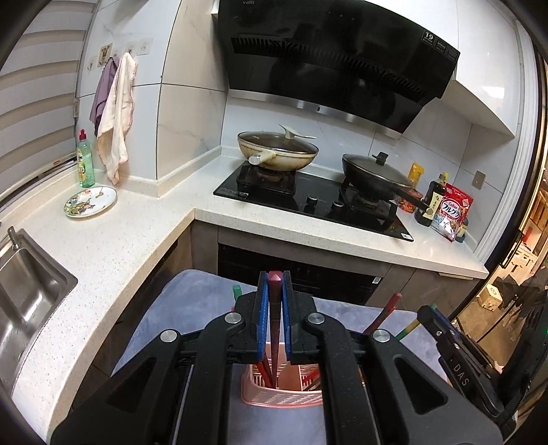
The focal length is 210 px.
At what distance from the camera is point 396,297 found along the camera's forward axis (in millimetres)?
198

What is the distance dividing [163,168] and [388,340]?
27.96 inches

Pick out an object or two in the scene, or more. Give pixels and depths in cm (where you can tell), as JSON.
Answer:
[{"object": "pink slotted utensil basket", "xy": [281, 397], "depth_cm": 19.8}, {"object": "kitchen counter", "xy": [120, 246], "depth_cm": 39.2}, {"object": "sink", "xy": [24, 284]}, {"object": "dark red chopstick", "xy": [275, 329]}]

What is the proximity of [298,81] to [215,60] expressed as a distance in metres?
0.37

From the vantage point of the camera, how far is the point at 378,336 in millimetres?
65

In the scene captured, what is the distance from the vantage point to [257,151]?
26.94 inches

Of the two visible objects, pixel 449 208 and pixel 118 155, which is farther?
pixel 449 208

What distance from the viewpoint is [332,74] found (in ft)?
2.31

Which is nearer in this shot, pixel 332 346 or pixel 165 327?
pixel 332 346

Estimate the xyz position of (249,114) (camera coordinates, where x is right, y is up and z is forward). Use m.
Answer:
(-0.131, 0.559, 0.986)

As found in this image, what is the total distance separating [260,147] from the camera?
2.216 feet

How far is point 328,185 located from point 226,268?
0.61 m

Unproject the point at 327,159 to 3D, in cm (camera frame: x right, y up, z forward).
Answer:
(28.0, 33.5, 105.9)

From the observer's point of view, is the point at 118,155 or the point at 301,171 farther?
the point at 301,171

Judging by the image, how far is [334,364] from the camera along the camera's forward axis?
54 millimetres

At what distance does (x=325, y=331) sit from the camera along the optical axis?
2.80 inches

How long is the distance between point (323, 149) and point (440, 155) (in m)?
0.74

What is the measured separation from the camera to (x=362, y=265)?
0.65m
